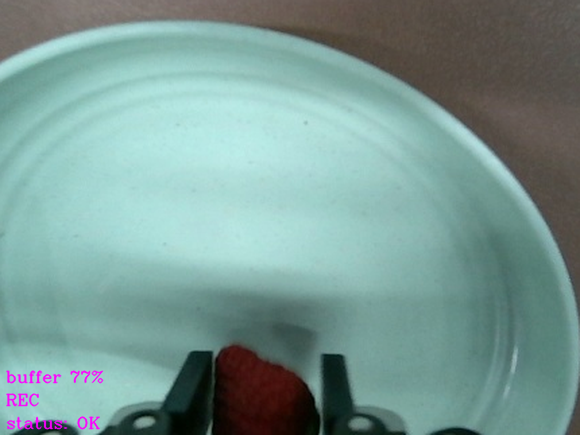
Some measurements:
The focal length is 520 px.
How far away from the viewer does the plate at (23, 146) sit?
143 millimetres
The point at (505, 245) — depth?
131 millimetres
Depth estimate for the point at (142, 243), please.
159 millimetres
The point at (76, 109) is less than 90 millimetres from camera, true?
no
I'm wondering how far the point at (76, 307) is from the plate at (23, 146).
58 millimetres
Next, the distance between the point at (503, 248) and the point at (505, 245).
1 millimetre
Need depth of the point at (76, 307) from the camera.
173 millimetres
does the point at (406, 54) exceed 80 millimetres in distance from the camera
yes
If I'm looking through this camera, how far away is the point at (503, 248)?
132 millimetres
